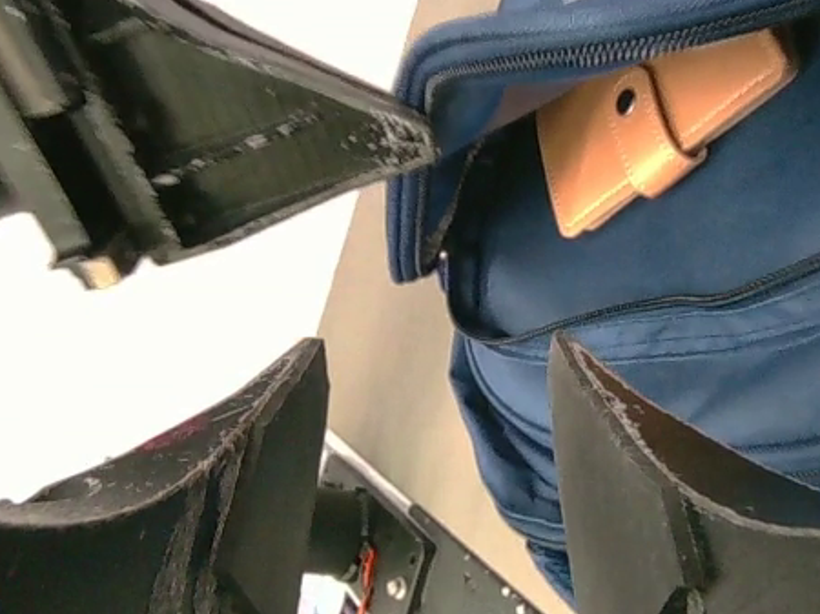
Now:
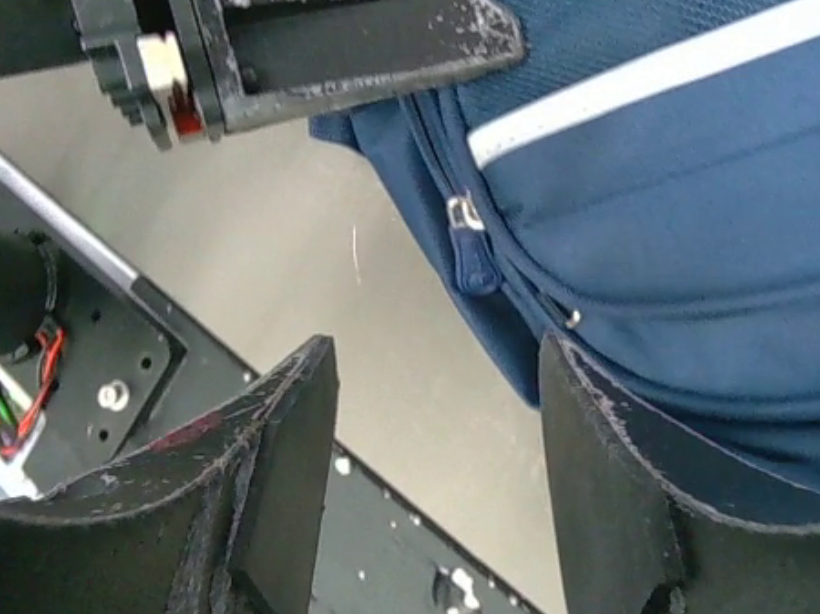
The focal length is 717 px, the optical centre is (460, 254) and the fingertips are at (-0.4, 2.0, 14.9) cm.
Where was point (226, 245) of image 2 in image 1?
[453, 467]
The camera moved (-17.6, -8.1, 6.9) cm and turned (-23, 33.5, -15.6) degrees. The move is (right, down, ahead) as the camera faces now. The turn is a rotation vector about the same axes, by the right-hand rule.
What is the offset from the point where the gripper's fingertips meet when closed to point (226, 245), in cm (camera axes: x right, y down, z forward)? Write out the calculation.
In image 1: (453, 467)
Lens distortion: small
With the camera's turn undone = (453, 467) rotated by (23, -33.5, 15.6) degrees = (-45, 103)
Shift in x = -45 - 226 = -271 px
Pixels from centre = -45 - 460 = -505 px
Depth = (focal length * move right - pixels from centre * move ahead) / shift = (717 * (-17.6) - (-505) * 6.9) / (-271) = (-12619.2 - (-3484.5)) / (-271) = -9134.7 / (-271) = 33.7 cm
Right of the camera = (x - centre x) * depth / focal length = (226 - 460) * 33.7 / 717 = -11.0 cm
Down from the camera = (y - centre y) * depth / focal length = (245 - 254) * 33.7 / 717 = -0.4 cm
Offset = (right, down, depth) - fingertips = (-11.0, -0.4, 33.7) - (-0.4, 2.0, 14.9) = (-10.6, -2.4, 18.8) cm
Is that point where the fingertips would close? no
